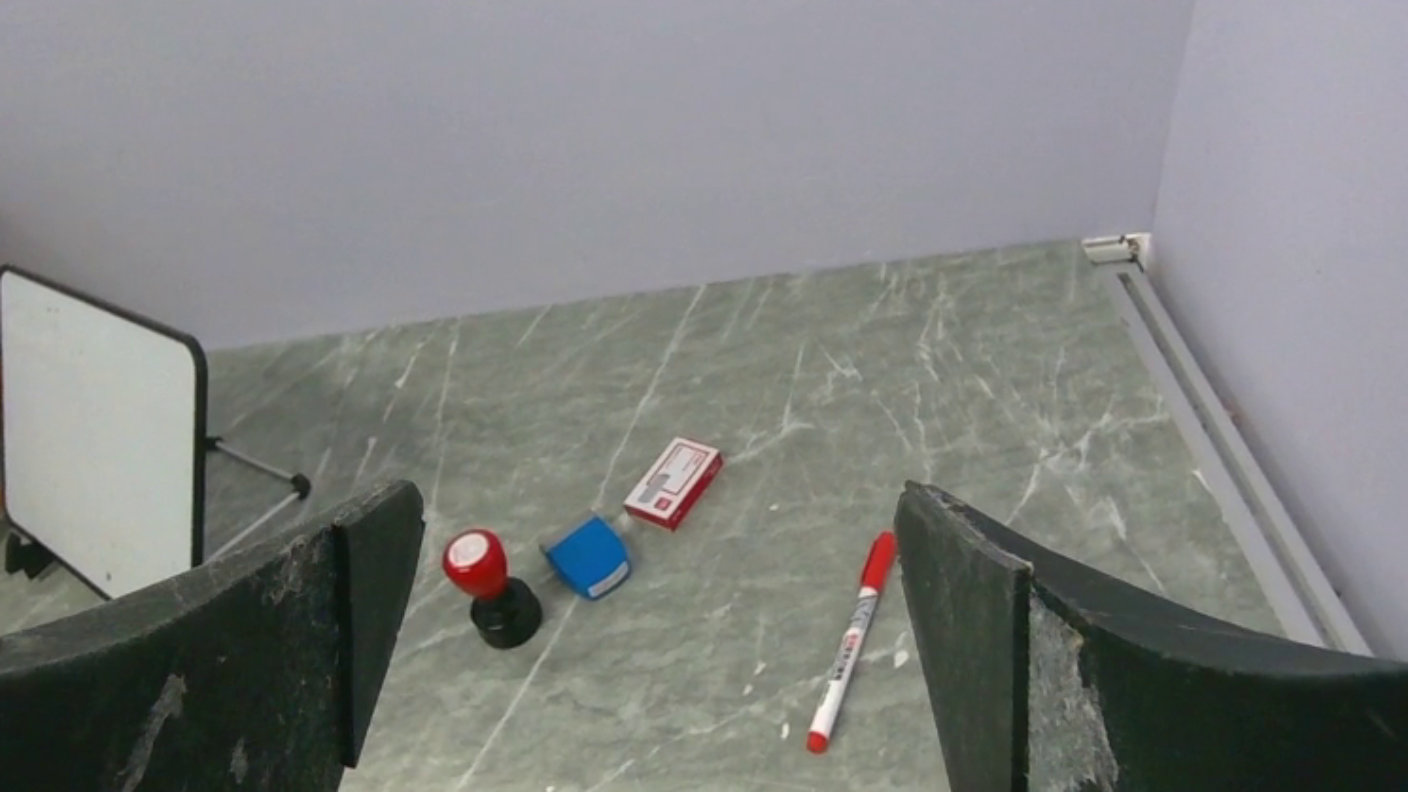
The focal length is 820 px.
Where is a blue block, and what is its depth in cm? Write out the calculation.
Location: (588, 558)
Edge pixels: (573, 531), (611, 590)
Size in the image = √((611 − 573)² + (590 − 531)²) = 70 px
True size ≈ 4.6 cm
Depth = focal length × true size / size in the image = 820 × 4.6 / 70 = 53.9 cm
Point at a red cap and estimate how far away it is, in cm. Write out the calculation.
Location: (471, 560)
Edge pixels: (474, 530), (474, 596)
Size in the image = 596 − 530 = 66 px
True size ≈ 3.8 cm
Depth = focal length × true size / size in the image = 820 × 3.8 / 66 = 47.2 cm
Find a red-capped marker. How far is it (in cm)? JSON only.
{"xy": [877, 579], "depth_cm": 48.5}
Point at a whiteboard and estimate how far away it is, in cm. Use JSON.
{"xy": [104, 375], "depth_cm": 53.8}
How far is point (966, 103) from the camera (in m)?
0.635
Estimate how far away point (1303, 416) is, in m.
0.488
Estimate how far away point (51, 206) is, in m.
0.757
